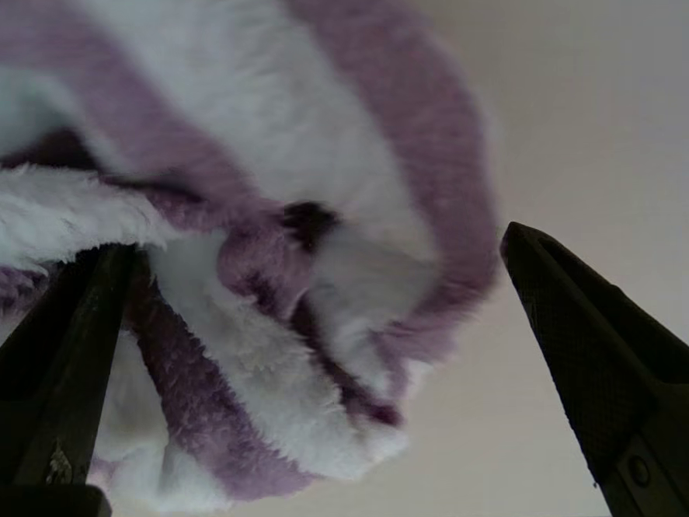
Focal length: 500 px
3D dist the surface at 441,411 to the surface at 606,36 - 14.3 cm.
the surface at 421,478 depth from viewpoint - 21.4 cm.
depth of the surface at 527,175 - 17.9 cm.
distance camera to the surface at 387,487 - 21.2 cm.
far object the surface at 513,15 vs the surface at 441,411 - The surface at 441,411.
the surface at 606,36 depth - 16.6 cm.
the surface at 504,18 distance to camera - 16.0 cm.
